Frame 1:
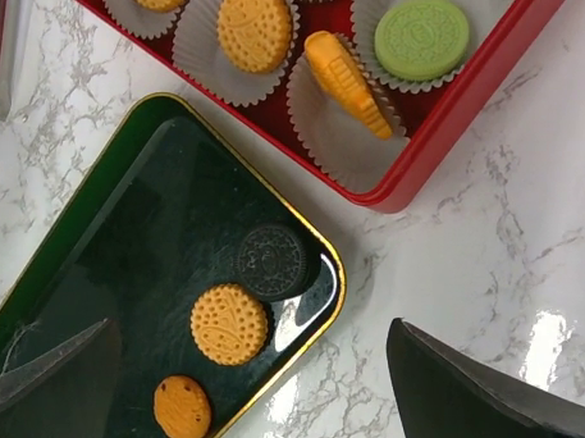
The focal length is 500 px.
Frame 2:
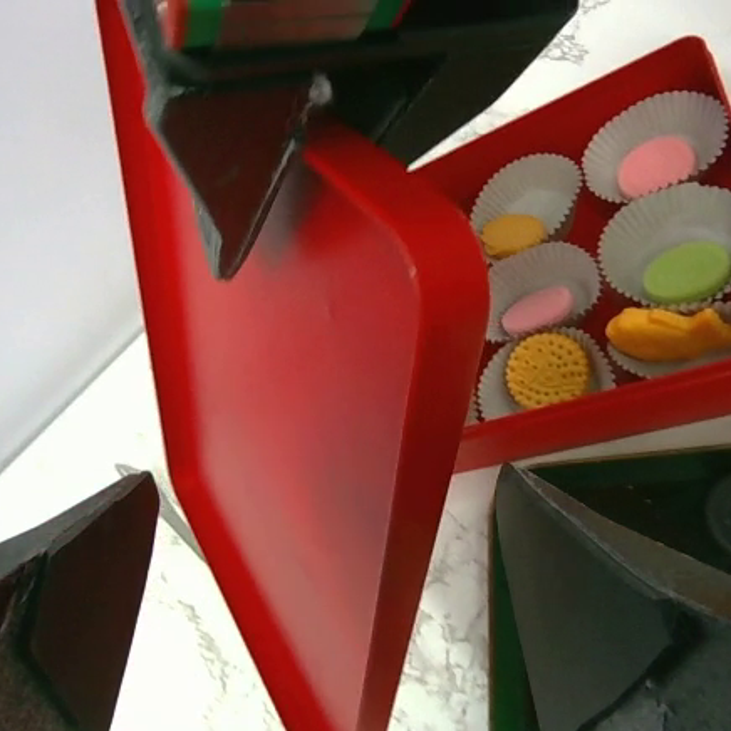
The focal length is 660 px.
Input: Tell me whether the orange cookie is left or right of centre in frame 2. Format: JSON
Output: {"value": "right"}
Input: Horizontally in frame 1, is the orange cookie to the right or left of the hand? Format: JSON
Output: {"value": "left"}
